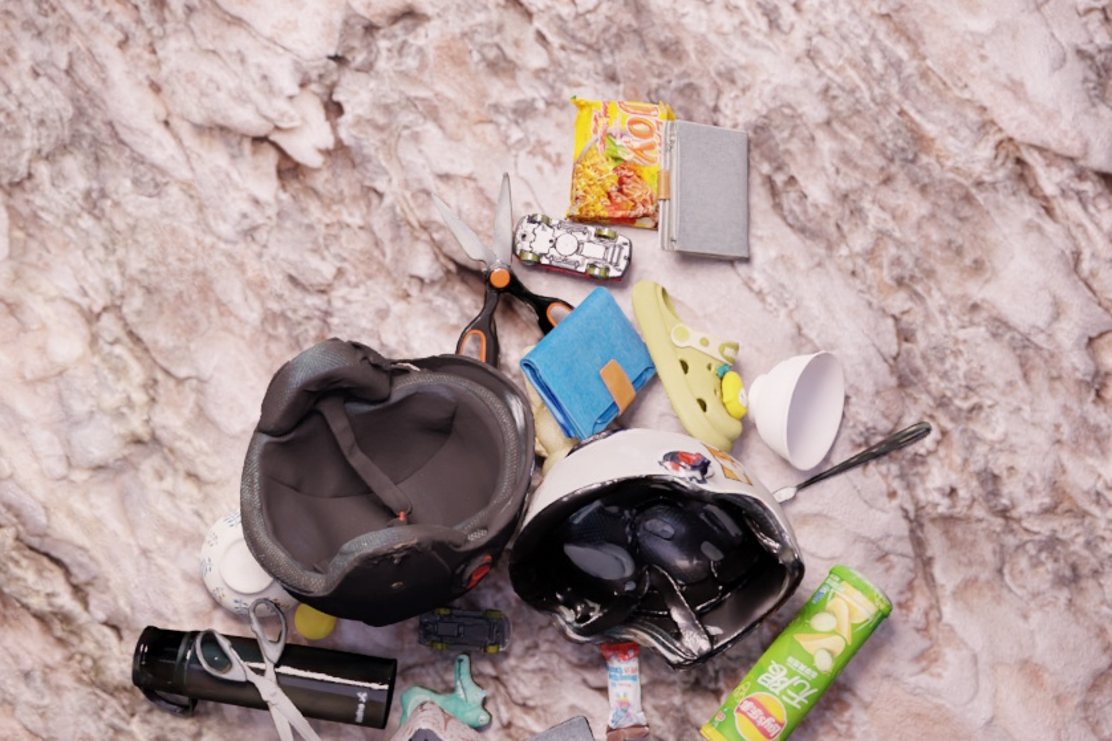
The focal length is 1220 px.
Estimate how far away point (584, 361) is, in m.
1.148
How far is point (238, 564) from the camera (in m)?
1.145
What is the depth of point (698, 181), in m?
1.193
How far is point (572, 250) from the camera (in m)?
1.188
